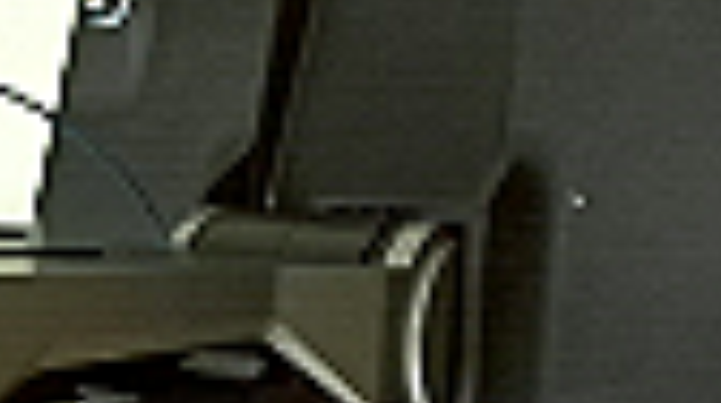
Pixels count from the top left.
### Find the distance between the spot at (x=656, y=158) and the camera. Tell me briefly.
Around 428 millimeters.

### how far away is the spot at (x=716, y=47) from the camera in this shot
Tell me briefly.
425 millimeters, roughly.

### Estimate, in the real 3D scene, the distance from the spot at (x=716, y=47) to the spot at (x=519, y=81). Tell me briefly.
I get 112 millimeters.

